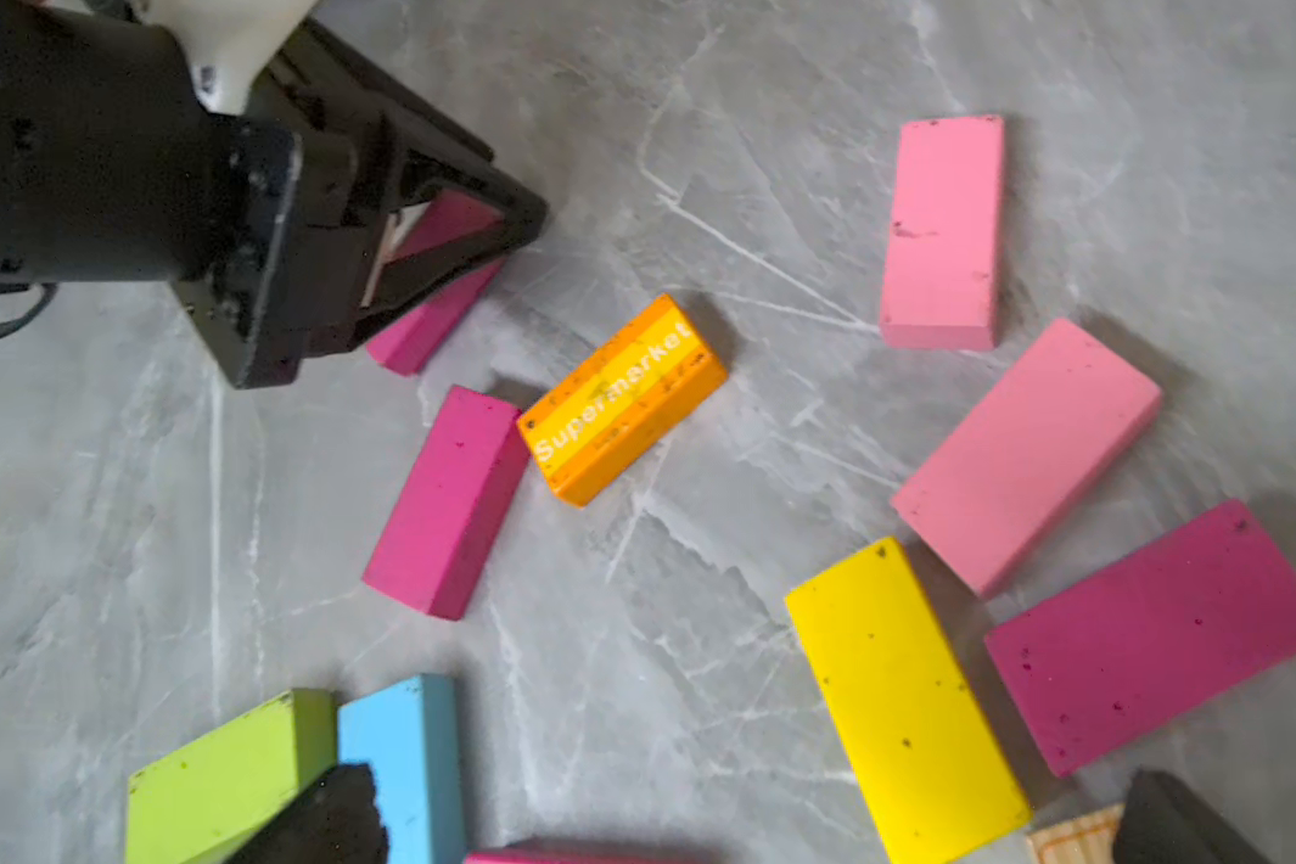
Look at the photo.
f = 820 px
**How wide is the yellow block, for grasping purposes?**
29mm

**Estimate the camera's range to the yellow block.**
177mm

